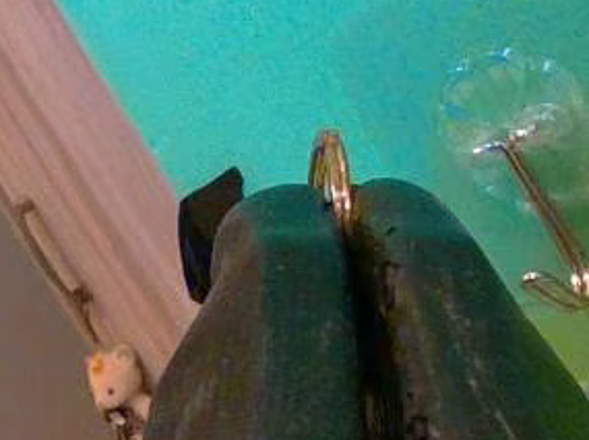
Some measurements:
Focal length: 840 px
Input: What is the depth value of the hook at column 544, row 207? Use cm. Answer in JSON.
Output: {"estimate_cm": 13.7}
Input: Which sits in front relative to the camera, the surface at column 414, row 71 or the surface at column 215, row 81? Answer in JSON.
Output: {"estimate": "surface at column 414, row 71"}
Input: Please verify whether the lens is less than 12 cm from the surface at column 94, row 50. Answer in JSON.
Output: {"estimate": false}
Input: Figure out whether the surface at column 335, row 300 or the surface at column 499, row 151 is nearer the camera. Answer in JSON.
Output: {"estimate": "surface at column 335, row 300"}
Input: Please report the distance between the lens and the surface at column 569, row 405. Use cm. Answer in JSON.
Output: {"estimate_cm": 6.6}
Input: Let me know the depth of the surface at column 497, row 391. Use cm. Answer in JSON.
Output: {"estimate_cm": 6.3}
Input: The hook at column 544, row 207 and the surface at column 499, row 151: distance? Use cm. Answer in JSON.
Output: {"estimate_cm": 1.2}
